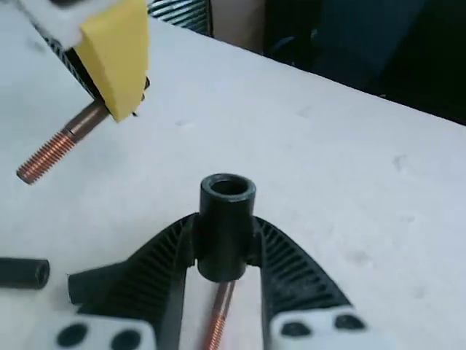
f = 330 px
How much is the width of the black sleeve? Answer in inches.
0.9 inches.
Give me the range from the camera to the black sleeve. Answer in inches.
4.7 inches.
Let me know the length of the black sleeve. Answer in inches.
1.7 inches.
